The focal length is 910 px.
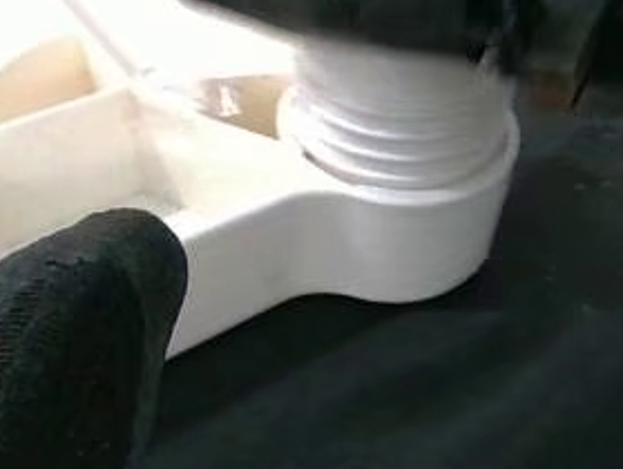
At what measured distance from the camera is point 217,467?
201 mm

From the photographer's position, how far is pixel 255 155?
0.675 ft

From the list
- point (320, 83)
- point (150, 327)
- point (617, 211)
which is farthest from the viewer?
point (617, 211)

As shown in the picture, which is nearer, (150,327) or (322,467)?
(150,327)

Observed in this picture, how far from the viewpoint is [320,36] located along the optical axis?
0.174 m

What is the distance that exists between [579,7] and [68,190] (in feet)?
0.437

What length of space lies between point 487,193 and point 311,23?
63 millimetres

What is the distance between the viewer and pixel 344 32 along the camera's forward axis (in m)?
0.168

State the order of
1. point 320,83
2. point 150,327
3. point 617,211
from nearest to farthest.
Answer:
point 150,327
point 320,83
point 617,211

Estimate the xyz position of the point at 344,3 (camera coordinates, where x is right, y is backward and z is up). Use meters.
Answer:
(0.006, -0.160, 0.041)

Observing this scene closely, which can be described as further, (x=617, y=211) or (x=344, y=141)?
(x=617, y=211)

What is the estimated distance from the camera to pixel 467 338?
0.732ft

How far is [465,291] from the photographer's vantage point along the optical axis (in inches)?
9.17

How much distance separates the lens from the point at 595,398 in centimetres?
21.4

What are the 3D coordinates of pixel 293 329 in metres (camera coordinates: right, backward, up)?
(-0.004, -0.224, -0.023)

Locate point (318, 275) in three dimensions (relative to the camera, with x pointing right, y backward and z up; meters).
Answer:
(0.002, -0.220, -0.010)

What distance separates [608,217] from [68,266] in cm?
20.2

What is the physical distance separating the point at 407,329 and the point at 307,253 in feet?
0.109

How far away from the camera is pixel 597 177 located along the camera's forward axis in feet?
0.869

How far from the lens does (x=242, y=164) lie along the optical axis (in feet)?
0.689

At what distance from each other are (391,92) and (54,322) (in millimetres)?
118

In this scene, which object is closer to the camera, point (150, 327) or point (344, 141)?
point (150, 327)
